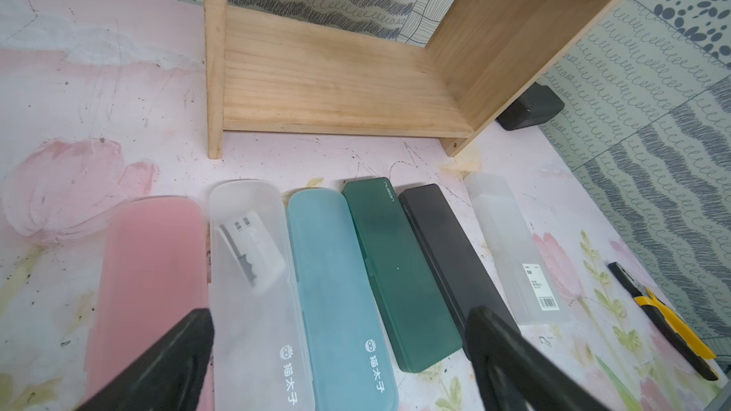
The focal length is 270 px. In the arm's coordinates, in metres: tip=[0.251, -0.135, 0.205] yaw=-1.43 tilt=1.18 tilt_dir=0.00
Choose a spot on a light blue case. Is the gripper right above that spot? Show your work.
Light blue case: pixel (354, 383)
Spot straight below the gripper: (270, 371)
Error right in the image ≈ 0.072 m
Error up in the image ≈ -0.005 m
Image right, in the arm's axes = (cos(yaw), sin(yaw)) = (cos(-1.43), sin(-1.43)) = (0.140, -0.990)
Image up, in the arm's axes = (-sin(yaw), cos(yaw)) = (0.990, 0.140)
Move = error right * image right + error up * image up = 0.072 * (0.140, -0.990) + (-0.005) * (0.990, 0.140) = (0.005, -0.072) m
Target = tip + move = (0.251, -0.135) + (0.005, -0.072) = (0.256, -0.207) m
Length of the move = sqrt(0.005^2 + (-0.072)^2) = 0.072 m
Lined up (within 0.02 m)? 0.072 >= 0.02, so no
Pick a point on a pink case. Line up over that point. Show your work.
Pink case: pixel (155, 267)
Spot straight below the gripper: (270, 371)
Error right in the image ≈ -0.109 m
Error up in the image ≈ 0.064 m
Image right, in the arm's axes = (cos(yaw), sin(yaw)) = (cos(-1.43), sin(-1.43)) = (0.140, -0.990)
Image up, in the arm's axes = (-sin(yaw), cos(yaw)) = (0.990, 0.140)
Move = error right * image right + error up * image up = -0.109 * (0.140, -0.990) + 0.064 * (0.990, 0.140) = (0.048, 0.117) m
Target = tip + move = (0.251, -0.135) + (0.048, 0.117) = (0.299, -0.018) m
Length of the move = sqrt(0.048^2 + 0.117^2) = 0.126 m
Lined up before the move (within 0.02 m)? 0.126 >= 0.02, so no
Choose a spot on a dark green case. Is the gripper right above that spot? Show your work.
Dark green case: pixel (421, 329)
Spot straight below the gripper: (270, 371)
Error right in the image ≈ 0.144 m
Error up in the image ≈ 0.036 m
Image right, in the arm's axes = (cos(yaw), sin(yaw)) = (cos(-1.43), sin(-1.43)) = (0.140, -0.990)
Image up, in the arm's axes = (-sin(yaw), cos(yaw)) = (0.990, 0.140)
Move = error right * image right + error up * image up = 0.144 * (0.140, -0.990) + 0.036 * (0.990, 0.140) = (0.056, -0.138) m
Target = tip + move = (0.251, -0.135) + (0.056, -0.138) = (0.307, -0.273) m
Length of the move = sqrt(0.056^2 + (-0.138)^2) = 0.149 m
Lined up (within 0.02 m)? 0.149 >= 0.02, so no
